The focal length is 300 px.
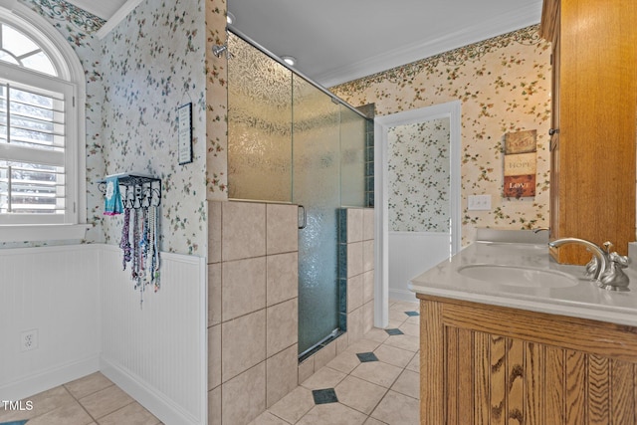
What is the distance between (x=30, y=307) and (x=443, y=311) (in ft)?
7.61

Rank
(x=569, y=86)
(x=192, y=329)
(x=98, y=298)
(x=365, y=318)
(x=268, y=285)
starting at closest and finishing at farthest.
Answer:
(x=569, y=86), (x=192, y=329), (x=268, y=285), (x=98, y=298), (x=365, y=318)

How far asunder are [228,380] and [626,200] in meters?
1.83

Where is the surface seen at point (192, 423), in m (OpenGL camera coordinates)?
(-0.60, -1.00, -1.42)

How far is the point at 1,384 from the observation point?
1.69m

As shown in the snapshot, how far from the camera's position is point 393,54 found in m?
2.65

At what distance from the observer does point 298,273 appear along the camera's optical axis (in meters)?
2.01

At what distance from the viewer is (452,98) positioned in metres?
2.44

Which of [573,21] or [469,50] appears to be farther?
[469,50]

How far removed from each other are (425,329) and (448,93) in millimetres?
2179

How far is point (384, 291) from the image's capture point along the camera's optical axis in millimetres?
2930

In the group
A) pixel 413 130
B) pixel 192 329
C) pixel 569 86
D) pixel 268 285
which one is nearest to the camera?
pixel 569 86

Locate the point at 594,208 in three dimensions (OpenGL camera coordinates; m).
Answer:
(1.02, 0.01, -1.11)

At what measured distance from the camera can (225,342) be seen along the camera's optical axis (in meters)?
1.47

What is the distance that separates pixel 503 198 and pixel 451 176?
412 mm

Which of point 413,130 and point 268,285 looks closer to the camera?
point 268,285

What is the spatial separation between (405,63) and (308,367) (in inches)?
103

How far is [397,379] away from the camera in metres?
2.00

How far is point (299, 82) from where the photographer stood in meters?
2.07

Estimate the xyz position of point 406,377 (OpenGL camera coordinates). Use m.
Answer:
(0.60, -1.12, -2.03)

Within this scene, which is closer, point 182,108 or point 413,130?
point 182,108

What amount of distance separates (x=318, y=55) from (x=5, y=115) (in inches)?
87.4

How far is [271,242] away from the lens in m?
1.73
